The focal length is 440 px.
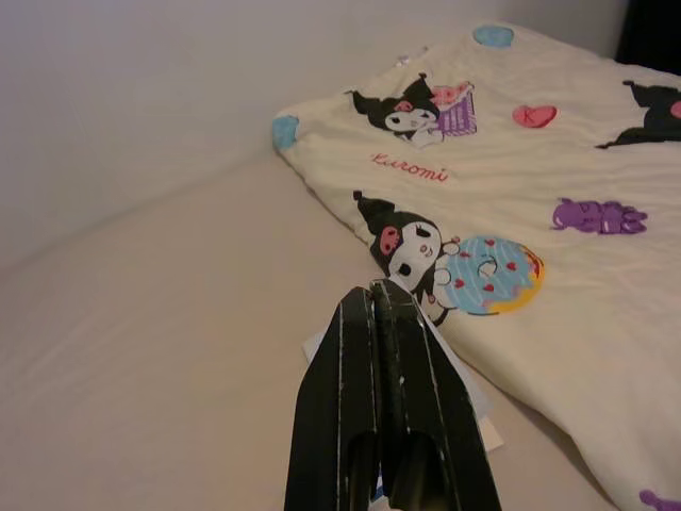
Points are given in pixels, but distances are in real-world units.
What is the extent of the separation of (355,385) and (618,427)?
403mm

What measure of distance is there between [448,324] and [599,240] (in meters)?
0.23

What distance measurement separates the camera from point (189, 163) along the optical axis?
0.89 meters

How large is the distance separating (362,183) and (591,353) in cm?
39.8

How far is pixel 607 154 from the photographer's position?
0.67 meters

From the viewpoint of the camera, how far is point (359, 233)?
655 mm

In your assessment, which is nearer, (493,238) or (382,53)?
(493,238)

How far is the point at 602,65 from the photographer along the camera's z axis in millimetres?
830

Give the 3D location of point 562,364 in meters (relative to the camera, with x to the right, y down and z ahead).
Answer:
(0.213, 0.104, 0.420)

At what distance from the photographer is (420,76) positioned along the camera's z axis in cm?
93.8

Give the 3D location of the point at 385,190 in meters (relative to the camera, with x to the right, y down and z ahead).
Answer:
(0.065, -0.103, 0.662)

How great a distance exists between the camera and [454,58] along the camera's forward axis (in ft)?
3.14

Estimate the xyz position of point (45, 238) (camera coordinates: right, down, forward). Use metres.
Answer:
(-0.583, -0.037, 0.844)

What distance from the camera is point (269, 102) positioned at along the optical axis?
0.90 meters

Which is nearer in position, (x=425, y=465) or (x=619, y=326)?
(x=425, y=465)

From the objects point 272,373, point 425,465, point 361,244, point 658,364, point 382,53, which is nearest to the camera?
point 425,465

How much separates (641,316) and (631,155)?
0.33m

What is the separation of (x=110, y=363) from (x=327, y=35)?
71.9cm

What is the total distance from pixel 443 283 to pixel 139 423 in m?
0.39

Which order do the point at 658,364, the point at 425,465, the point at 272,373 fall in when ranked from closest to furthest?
the point at 425,465
the point at 658,364
the point at 272,373

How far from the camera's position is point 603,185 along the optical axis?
2.039 feet

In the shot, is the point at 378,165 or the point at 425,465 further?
the point at 378,165

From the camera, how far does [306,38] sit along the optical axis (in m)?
0.86
